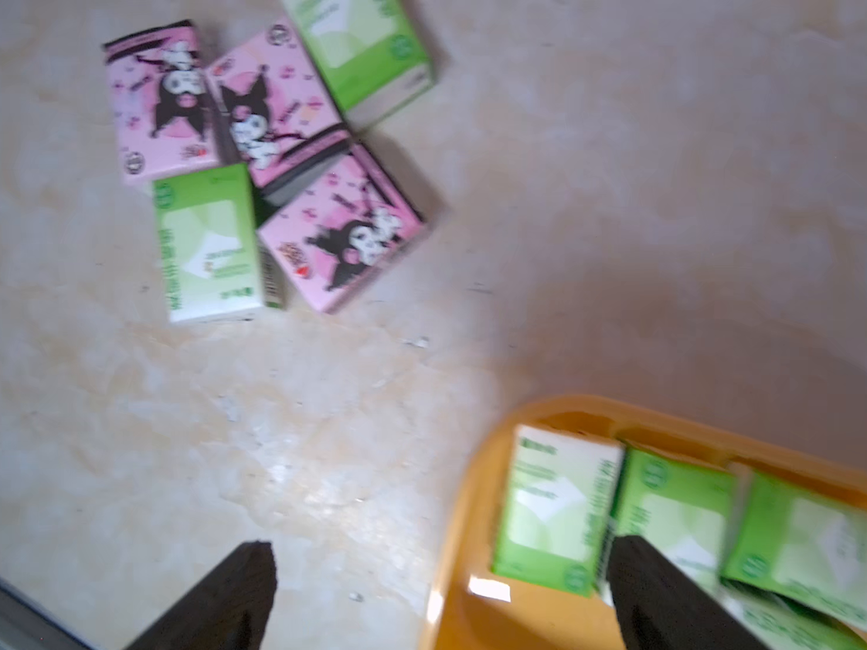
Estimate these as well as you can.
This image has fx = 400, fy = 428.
In camera coordinates, the pink tissue pack near (290, 133) has a depth of 20.5 centimetres.
In camera coordinates, the green-and-white pack near (564, 472) has a depth of 18.7 centimetres.
In camera coordinates, the green pack near (360, 40) has a depth of 20.6 centimetres.
The physical length of the green-and-white pack near (564, 472) comes to roughly 6.9 centimetres.
Measured in 3D, the distance from the green pack near (360, 40) to the green-and-white pack near (564, 472) is 22.9 centimetres.
For the pink tissue pack near (290, 133), the width is 5.4 centimetres.
